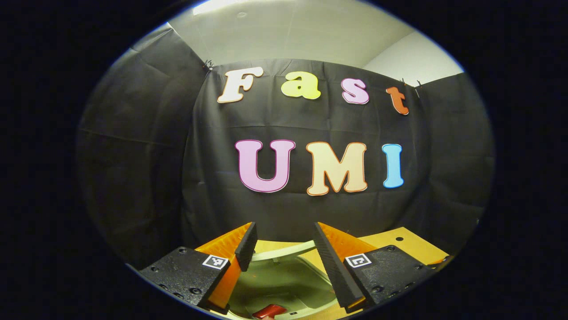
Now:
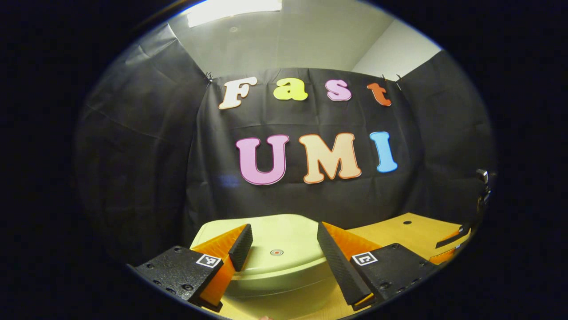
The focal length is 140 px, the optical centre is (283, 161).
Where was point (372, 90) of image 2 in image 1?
[391, 94]
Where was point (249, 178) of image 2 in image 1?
[248, 184]
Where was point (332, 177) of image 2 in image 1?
[337, 190]
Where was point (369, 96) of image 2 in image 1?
[387, 102]
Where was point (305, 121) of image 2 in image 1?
[314, 124]
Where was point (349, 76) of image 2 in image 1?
[368, 76]
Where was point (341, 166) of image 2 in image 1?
[348, 178]
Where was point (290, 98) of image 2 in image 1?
[300, 95]
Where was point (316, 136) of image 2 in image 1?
[325, 144]
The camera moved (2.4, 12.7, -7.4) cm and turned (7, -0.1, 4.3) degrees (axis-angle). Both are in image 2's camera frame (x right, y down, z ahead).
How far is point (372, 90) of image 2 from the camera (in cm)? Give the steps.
Same point in image 1: (391, 94)
Lens distortion: too large to triangulate
Estimated depth ≈ 78.4 cm
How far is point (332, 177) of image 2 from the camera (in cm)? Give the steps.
Same point in image 1: (337, 190)
Lens distortion: too large to triangulate
Estimated depth ≈ 70.7 cm
